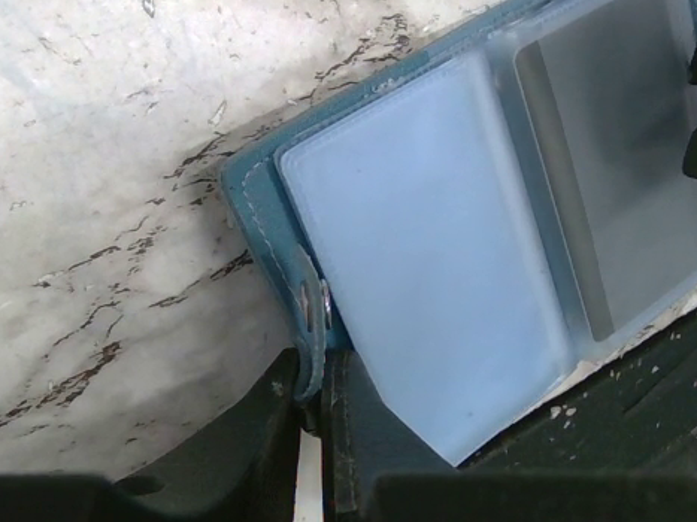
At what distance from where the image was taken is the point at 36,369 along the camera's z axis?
0.125 meters

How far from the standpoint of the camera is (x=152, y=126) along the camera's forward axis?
0.129 metres

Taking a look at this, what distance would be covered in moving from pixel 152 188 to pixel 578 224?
108 millimetres

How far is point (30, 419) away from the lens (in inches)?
4.97

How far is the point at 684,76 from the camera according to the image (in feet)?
0.606

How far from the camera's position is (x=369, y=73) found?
15.0 centimetres

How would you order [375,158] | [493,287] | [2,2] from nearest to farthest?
[2,2], [375,158], [493,287]

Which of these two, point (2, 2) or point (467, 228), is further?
point (467, 228)

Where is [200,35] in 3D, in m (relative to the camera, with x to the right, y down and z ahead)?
(-0.030, -0.045, 0.131)

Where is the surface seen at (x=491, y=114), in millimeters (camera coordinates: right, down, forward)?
(35, -36, 158)

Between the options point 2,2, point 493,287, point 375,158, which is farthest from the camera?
point 493,287

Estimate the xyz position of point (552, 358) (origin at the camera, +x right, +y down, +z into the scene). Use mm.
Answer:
(58, 28, 182)

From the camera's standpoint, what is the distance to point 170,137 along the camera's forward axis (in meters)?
0.131

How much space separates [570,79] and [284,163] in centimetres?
8.0

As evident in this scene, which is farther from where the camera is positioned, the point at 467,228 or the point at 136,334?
the point at 467,228

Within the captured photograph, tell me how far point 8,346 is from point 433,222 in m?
0.094

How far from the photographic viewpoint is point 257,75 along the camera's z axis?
13.7cm

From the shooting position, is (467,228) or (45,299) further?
(467,228)

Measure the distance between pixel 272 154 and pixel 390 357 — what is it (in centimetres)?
5.5

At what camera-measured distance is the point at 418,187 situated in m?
0.149

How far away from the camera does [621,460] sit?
0.219 meters

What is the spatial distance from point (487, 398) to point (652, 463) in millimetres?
98

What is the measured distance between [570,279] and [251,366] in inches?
3.56
